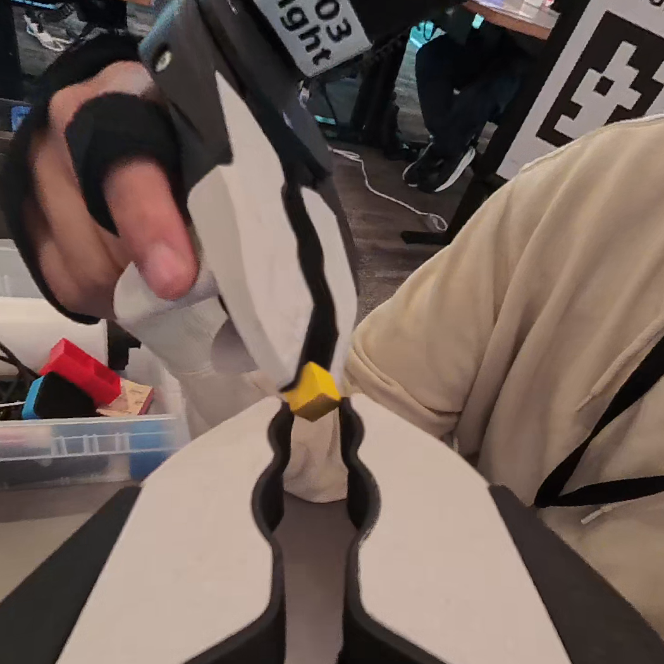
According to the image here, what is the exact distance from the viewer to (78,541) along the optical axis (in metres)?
0.076

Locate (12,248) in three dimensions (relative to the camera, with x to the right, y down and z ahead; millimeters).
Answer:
(-295, -69, 489)

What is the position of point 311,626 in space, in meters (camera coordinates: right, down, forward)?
(-0.018, 0.246, 0.381)

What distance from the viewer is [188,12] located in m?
0.166

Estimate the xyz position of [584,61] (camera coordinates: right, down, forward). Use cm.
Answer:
(32.9, -33.7, 77.0)

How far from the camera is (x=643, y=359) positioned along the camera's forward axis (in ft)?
1.205

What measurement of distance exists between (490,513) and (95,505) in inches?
16.54

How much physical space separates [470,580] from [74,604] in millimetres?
57

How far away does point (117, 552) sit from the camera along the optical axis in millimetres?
74

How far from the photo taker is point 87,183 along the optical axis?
150 millimetres

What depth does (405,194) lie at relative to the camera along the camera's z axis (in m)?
2.995

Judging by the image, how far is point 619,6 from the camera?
0.733m

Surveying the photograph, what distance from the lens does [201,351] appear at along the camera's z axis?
0.279m

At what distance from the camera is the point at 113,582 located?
6.8 centimetres

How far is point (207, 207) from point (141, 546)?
0.089 m
